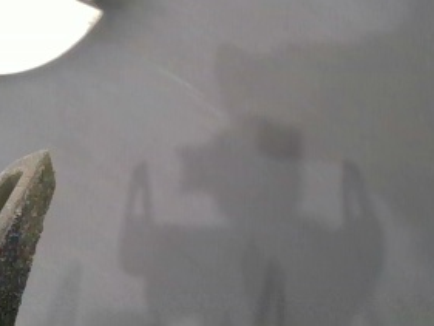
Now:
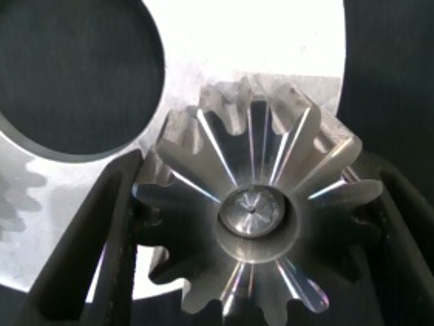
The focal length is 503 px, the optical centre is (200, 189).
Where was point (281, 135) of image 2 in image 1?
out of view
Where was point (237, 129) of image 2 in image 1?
out of view
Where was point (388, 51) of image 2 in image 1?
out of view
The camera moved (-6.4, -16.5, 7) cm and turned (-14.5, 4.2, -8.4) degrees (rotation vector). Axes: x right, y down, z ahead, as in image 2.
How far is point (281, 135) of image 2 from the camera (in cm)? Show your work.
Same point in image 1: out of view, so can't triangulate
Depth by eye ~ 9.2 cm
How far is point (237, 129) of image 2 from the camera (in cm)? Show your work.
Same point in image 1: out of view, so can't triangulate
Depth by eye ~ 9.4 cm
